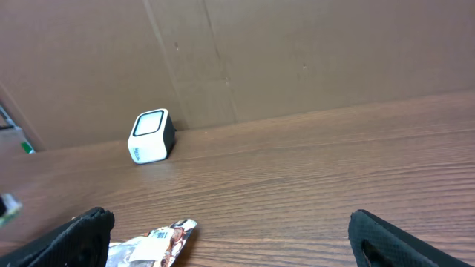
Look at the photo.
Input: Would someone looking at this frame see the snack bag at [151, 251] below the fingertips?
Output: Yes.
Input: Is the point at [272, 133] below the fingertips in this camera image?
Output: No.
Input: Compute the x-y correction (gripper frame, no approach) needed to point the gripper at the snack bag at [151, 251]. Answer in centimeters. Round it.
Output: The in-plane displacement from the gripper axis to the snack bag at [151, 251] amounts to 10 cm to the left and 18 cm down.
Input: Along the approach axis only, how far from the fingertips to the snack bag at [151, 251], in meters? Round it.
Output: The approach-axis offset between the TCP and the snack bag at [151, 251] is 0.13 m.
